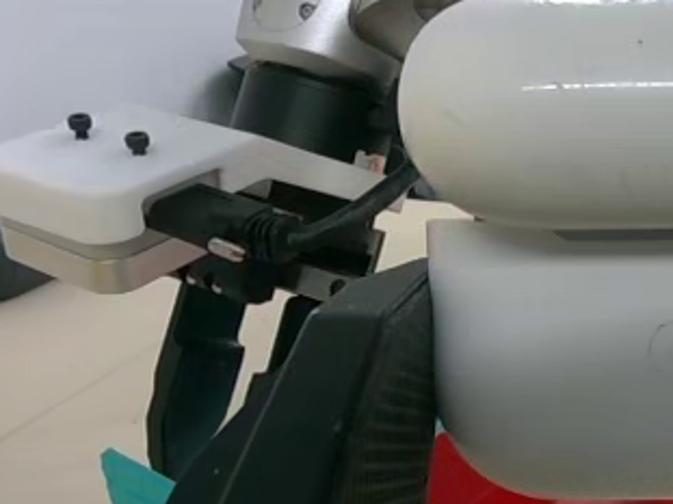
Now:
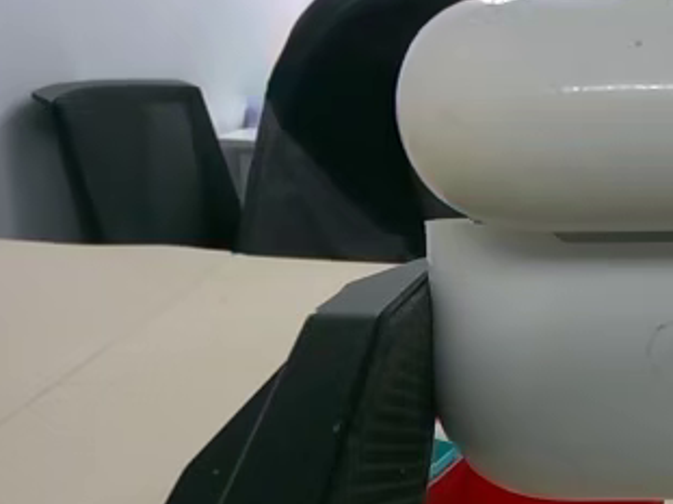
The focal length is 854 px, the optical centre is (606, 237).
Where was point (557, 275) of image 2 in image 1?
moved
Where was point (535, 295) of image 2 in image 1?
moved
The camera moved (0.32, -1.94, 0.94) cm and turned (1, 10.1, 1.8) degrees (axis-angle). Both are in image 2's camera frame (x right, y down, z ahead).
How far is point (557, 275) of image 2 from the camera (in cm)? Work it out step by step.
In image 1: it moved, so can't triangulate
Depth ≈ 8.5 cm
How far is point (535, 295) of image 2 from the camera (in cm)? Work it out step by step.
In image 1: it moved, so can't triangulate
Depth ≈ 8.5 cm
